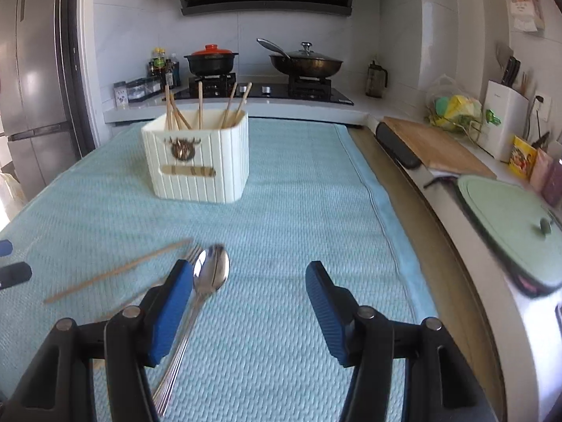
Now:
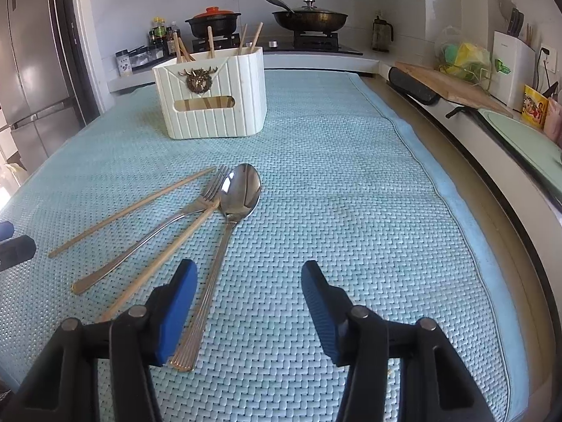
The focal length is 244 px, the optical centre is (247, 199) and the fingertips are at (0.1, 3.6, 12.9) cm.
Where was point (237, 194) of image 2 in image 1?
[208, 274]
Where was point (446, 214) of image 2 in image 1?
[402, 296]
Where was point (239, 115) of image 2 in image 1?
[219, 185]
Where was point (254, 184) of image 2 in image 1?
[223, 269]
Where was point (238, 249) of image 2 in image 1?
[205, 322]
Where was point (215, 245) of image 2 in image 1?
[186, 316]
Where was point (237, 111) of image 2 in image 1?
[217, 181]
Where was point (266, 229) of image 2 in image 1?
[230, 306]
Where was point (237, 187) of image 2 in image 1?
[207, 271]
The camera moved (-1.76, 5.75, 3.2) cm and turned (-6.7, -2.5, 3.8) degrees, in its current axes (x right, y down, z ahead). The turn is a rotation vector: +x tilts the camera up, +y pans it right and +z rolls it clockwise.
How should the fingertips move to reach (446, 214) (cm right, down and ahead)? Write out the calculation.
In image 1: (402, 296)
Lens distortion: too large to triangulate
Depth ≈ 19.9 cm
Right of the camera ≈ 21.7 cm
Down from the camera ≈ 1.6 cm
Offset = (right, down, depth) - fingertips = (21.7, 1.6, 19.9) - (0.1, 3.6, 12.9) = (21.6, -2.0, 7.0) cm
Between the fingers? no
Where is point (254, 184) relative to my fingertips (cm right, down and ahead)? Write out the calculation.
In image 1: (223, 269)
Lens distortion: small
With the camera's turn undone = (223, 269) rotated by (6.7, 2.5, -3.8) degrees = (238, 240)
Parallax in y = 240 - 184 = 56 px
Pixels from centre = 240 - 199 = 41 px
Depth = (focal length × move down - pixels from centre × move ahead) / parallax = (244 × 5.75 - 41 × 3.2) / 56 = (1403 - 131.2) / 56 = 1271.8 / 56 = 22.7 cm
Right of the camera = (x - centre x) × depth / focal length = (254 - 247) × 22.7 / 244 = 0.7 cm
Down from the camera = (y - centre y) × depth / focal length = (184 - 199) × 22.7 / 244 = -1.4 cm
Offset = (right, down, depth) - fingertips = (0.7, -1.4, 22.7) - (0.1, 3.6, 12.9) = (0.6, -5.0, 9.8) cm
Between the fingers? no
